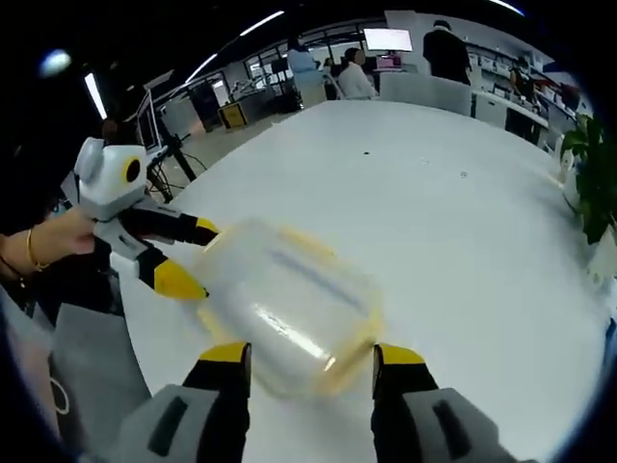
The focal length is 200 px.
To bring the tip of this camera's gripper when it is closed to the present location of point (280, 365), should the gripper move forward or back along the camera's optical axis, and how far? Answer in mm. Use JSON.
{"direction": "forward", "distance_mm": 22}

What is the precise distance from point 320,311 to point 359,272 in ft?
0.254

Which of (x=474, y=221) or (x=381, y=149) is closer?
(x=474, y=221)

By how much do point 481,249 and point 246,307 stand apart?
291mm

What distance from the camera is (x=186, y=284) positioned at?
0.140m

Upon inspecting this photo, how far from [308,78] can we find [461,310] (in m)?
2.574

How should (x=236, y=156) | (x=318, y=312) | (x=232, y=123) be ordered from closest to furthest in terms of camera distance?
1. (x=318, y=312)
2. (x=236, y=156)
3. (x=232, y=123)

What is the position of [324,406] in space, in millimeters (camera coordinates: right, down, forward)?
(13, 143, 143)

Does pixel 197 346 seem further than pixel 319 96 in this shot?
No

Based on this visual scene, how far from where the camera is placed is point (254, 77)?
3386 mm

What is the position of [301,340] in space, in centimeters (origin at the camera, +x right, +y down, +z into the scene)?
(-0.7, 7.7, 15.6)

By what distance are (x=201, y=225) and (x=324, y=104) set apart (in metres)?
0.967

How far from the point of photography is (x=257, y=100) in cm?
347.9

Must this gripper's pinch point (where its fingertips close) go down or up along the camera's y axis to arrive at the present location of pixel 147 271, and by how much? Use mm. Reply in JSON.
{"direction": "up", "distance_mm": 36}

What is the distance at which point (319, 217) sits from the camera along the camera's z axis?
298 mm

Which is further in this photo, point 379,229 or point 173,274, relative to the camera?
point 379,229

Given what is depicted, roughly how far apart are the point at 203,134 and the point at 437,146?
561.1cm

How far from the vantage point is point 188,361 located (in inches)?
7.75

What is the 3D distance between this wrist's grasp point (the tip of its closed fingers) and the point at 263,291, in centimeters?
9.2

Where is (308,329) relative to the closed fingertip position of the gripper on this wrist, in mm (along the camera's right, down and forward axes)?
(-13, 13, 33)

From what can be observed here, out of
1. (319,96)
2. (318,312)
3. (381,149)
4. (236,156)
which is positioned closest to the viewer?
(318,312)

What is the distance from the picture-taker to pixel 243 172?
0.482 metres

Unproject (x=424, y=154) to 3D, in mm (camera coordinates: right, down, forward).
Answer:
(244, -198, 352)

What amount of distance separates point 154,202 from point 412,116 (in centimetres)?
75.7

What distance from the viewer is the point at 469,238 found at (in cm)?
20.8

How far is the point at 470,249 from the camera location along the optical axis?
0.199m

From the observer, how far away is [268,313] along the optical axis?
7.18 inches
